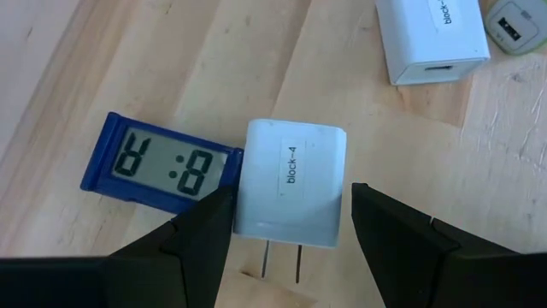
### Who is nearer to the camera, the spot at (230,281) or the spot at (434,293)?
spot at (434,293)

### what's the real distance the spot at (86,56) to the spot at (129,162)
Use centimetres. Just the number.
7.2

### Does the spot at (86,56) fall at a range of less than 7 cm from the camera?
no

